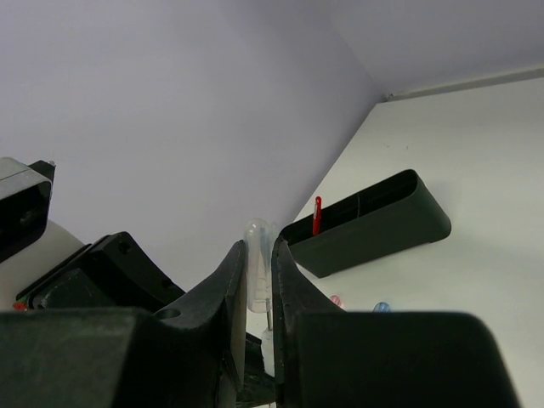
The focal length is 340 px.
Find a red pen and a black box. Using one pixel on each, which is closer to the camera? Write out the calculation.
Red pen: at (317, 214), depth ≈ 49.9 cm
Black box: at (374, 225), depth ≈ 44.4 cm
Comparison: 44.4 < 49.9
Closer to the camera: black box
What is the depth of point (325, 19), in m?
0.735
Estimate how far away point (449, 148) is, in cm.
54.0
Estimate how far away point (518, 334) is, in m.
0.319
